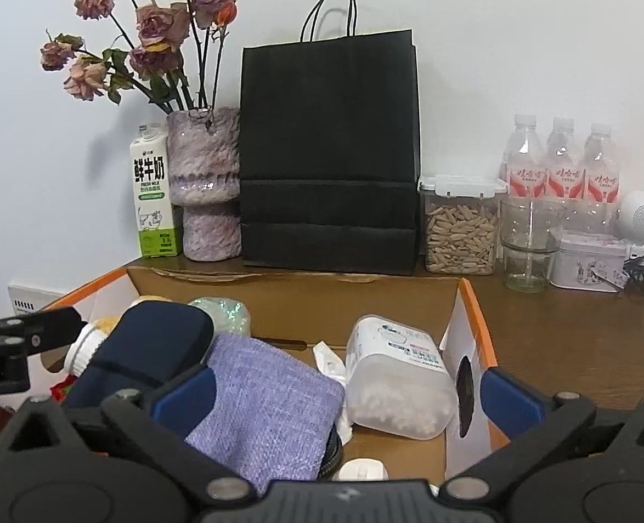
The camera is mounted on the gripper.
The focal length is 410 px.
Q1. Work out how far point (402, 217) is from the camera's viewpoint.
[1] 27.2 cm [2] 52.2 cm
A1. 2

Q2. Camera-to-point (636, 318) range?
[1] 78.5 cm [2] 36.2 cm
A2. 2

Q3. What is the distance between the camera and point (22, 260)?
[1] 50.1 cm [2] 99.6 cm
A3. 2

Q4. depth from camera for point (413, 438)
[1] 5.6 cm [2] 11.5 cm [3] 48.2 cm [4] 23.6 cm
A4. 4

Q5. What's the range from the camera to point (153, 153)?
[1] 63.4 cm [2] 608.1 cm [3] 134.7 cm [4] 286.3 cm
A5. 1

Q6. Which one's further back, point (177, 307) or point (630, 222)?
[1] point (177, 307) [2] point (630, 222)
A6. 2

Q7. distance point (153, 153) and point (413, 438)
[1] 33.3 cm [2] 60.3 cm
A7. 2

